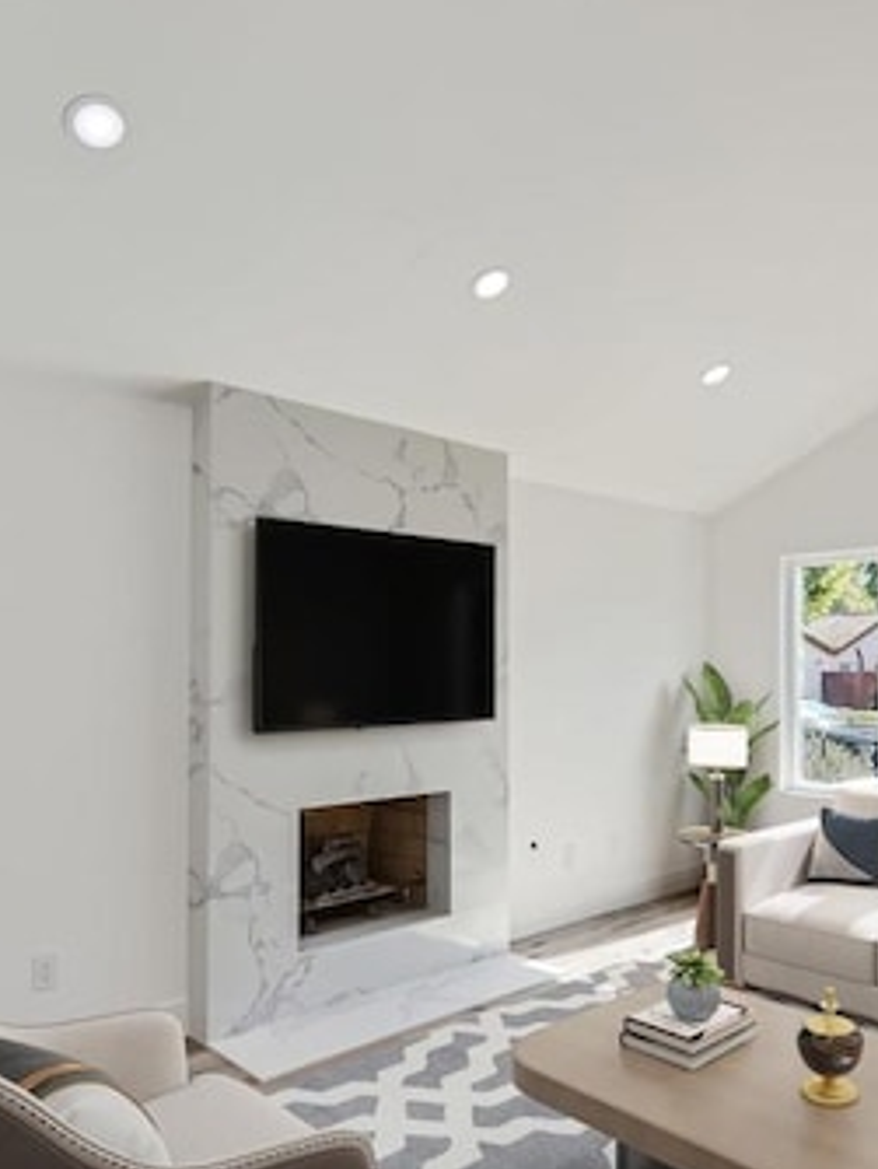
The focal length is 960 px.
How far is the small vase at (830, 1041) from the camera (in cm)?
230.5
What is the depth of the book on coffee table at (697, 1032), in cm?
261.4
